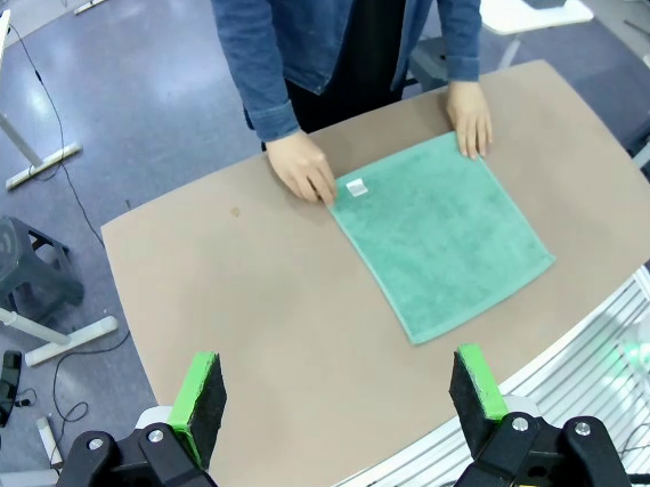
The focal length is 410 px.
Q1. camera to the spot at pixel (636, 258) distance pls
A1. Approximately 741 millimeters

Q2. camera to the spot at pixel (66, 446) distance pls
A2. Approximately 1322 millimeters

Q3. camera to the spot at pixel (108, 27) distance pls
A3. Approximately 2326 millimeters

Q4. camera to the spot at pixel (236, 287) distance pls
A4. Approximately 696 millimeters

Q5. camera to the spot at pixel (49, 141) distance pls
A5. Approximately 1921 millimeters

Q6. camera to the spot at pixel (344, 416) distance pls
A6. Approximately 613 millimeters

